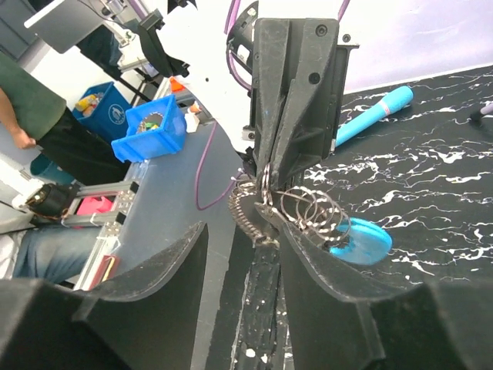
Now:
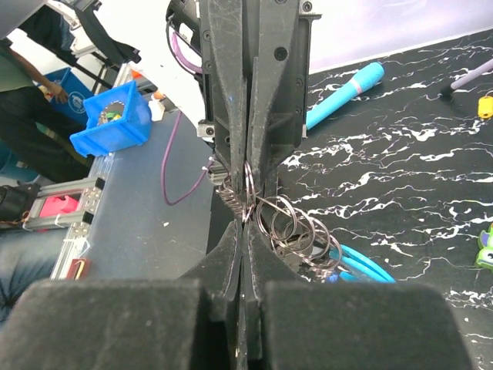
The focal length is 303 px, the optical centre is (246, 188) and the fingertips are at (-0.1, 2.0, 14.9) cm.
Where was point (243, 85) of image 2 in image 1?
[279, 102]
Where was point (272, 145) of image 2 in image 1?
[300, 154]
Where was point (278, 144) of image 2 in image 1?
[306, 154]
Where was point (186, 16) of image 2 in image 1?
[244, 38]
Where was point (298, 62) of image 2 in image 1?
[333, 85]
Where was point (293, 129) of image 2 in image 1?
[322, 142]
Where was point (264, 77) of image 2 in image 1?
[297, 97]
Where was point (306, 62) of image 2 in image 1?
[341, 84]
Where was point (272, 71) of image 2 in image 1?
[304, 92]
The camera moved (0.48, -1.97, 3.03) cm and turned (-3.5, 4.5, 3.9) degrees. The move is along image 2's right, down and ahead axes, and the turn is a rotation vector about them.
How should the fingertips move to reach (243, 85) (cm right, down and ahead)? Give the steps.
Match in image 1: (279, 102)
Lens distortion: small
With the camera's turn undone = (279, 102) rotated by (3.5, -4.5, -3.9) degrees = (249, 81)
Disparity in x = 249 - 243 = 6 px, too small to triangulate
Estimated depth: about 16.5 cm
Right of the camera = (x - centre x) * depth / focal length = (243 - 246) * 16.5 / 303 = -0.2 cm
Down from the camera = (y - centre y) * depth / focal length = (85 - 188) * 16.5 / 303 = -5.6 cm
From the fingertips = (right, down, depth) - fingertips = (-0.2, -5.6, 16.5) - (-0.1, 2.0, 14.9) = (-0.1, -7.6, 1.6) cm
Between the fingers? no
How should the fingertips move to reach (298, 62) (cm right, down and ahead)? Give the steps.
Match in image 1: (333, 85)
Lens distortion: small
With the camera's turn undone = (333, 85) rotated by (3.5, -4.5, -3.9) degrees = (302, 61)
Disparity in x = 302 - 298 = 4 px, too small to triangulate
Estimated depth: about 19.7 cm
Right of the camera = (x - centre x) * depth / focal length = (298 - 246) * 19.7 / 303 = 3.4 cm
Down from the camera = (y - centre y) * depth / focal length = (62 - 188) * 19.7 / 303 = -8.2 cm
From the fingertips = (right, down, depth) - fingertips = (3.4, -8.2, 19.7) - (-0.1, 2.0, 14.9) = (3.5, -10.2, 4.8) cm
Between the fingers? no
